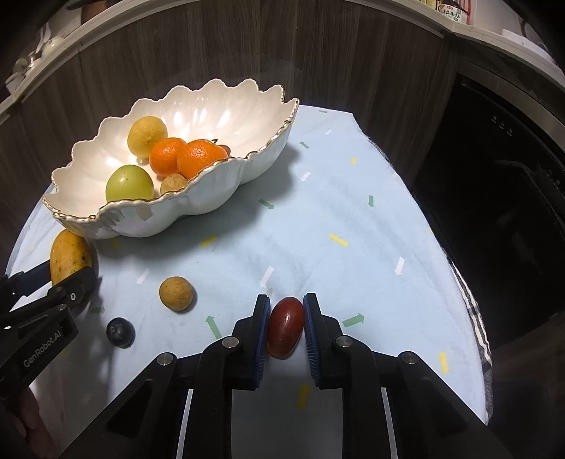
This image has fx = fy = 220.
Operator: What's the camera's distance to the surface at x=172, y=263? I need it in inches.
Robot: 6 inches or so.
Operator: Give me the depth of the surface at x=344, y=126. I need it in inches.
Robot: Approximately 10 inches.
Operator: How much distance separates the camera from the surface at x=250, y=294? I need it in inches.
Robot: I'd estimate 5 inches.
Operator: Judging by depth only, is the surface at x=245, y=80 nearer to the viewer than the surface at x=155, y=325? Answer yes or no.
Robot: No.
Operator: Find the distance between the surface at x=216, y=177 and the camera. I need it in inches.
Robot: That's 4 inches.
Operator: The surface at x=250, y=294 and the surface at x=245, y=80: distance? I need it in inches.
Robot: It's about 11 inches.
